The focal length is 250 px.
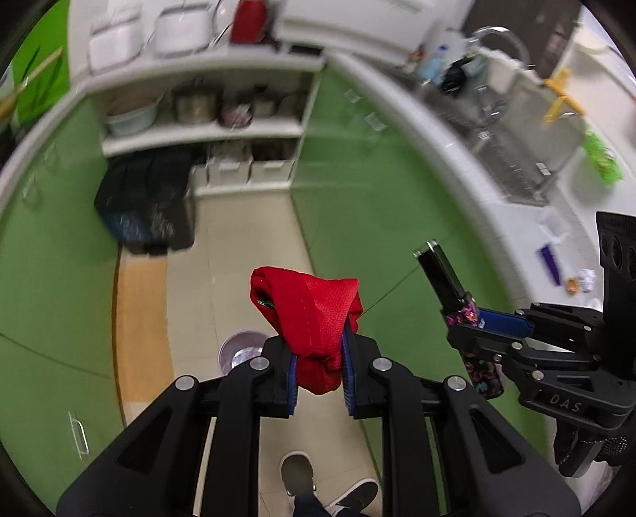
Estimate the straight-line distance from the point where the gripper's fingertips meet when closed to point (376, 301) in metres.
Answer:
0.530

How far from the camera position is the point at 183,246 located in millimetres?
998

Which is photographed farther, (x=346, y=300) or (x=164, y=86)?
(x=164, y=86)

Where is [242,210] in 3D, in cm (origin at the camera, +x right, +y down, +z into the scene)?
(-39.4, -24.9, 121.6)

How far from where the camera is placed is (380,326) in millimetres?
620

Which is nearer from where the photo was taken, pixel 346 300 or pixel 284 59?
pixel 346 300

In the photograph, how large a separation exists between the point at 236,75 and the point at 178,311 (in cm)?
108.6

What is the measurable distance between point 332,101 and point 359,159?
275 millimetres

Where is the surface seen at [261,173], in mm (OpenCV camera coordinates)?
(-279, -421, 1145)

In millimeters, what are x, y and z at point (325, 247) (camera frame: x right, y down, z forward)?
(29, -41, 927)

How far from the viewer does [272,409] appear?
0.062 m

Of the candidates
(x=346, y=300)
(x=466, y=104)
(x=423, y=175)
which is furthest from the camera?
(x=466, y=104)

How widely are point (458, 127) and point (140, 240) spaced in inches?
49.62

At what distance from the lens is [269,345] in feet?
0.287

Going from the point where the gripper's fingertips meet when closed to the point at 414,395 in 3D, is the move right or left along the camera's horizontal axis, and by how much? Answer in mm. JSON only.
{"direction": "right", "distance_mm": 27}

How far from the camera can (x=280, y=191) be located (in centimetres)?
128.5

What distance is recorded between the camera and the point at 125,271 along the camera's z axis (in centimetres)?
87.5

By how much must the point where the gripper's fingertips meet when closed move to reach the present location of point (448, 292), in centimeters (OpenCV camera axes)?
(8.6, -1.2, 1.3)

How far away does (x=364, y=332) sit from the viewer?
0.712m

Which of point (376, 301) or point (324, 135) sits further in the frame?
point (324, 135)

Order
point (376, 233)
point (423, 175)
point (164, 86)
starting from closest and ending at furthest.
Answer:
point (423, 175)
point (376, 233)
point (164, 86)

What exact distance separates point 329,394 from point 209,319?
0.556 m

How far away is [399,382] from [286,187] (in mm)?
1277

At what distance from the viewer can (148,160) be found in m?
0.772

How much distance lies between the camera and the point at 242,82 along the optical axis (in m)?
0.900

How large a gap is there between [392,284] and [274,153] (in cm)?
99.9

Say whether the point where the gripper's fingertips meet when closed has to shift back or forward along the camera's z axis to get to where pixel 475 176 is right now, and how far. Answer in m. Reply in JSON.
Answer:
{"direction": "forward", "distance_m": 0.194}
